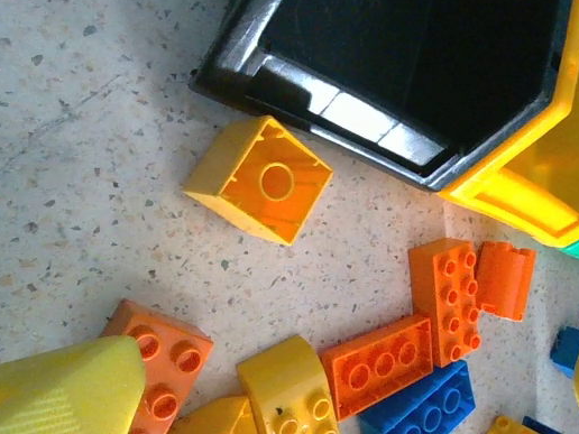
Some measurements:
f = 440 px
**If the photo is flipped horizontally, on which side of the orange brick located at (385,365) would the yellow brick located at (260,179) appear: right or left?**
right

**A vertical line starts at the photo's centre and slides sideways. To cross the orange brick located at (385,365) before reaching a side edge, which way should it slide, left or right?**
right

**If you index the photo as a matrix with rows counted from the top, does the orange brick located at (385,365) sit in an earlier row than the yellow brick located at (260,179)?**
no

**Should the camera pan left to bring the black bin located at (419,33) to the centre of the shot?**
no

